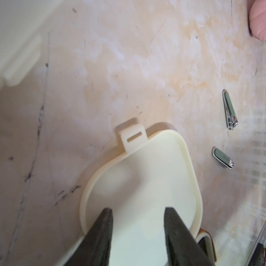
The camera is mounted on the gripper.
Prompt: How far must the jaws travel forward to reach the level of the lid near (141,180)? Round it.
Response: around 2cm

